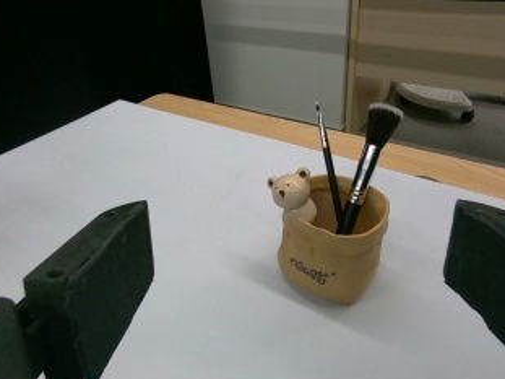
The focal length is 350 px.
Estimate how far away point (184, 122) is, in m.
0.57
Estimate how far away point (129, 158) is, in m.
0.49
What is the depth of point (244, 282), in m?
0.30
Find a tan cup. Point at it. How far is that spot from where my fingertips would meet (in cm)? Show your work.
Where the fingertips would meet: at (295, 215), depth ~ 11.2 cm
Tan cup: at (328, 262), depth ~ 25.1 cm
Ahead = object depth - fingertip depth = 25.1 - 11.2 = 13.9 cm
Right of the fingertips ~ 3.5 cm
Down from the fingertips ~ 4.2 cm
Straight-line distance = sqrt(ahead**2 + right**2 + down**2) = sqrt(13.9**2 + 3.5**2 + 4.2**2) = 14.9 cm
